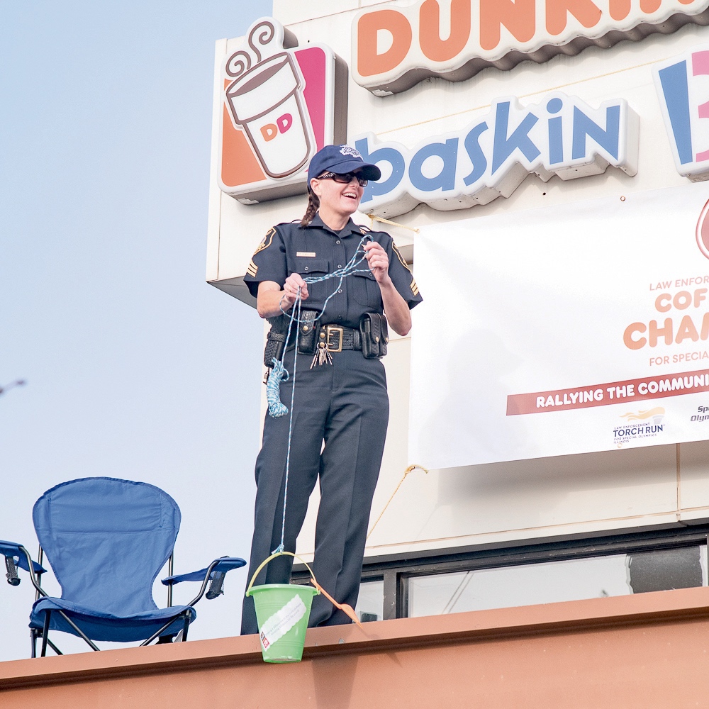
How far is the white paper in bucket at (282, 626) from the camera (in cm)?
697.0
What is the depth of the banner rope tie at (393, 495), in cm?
1079.0
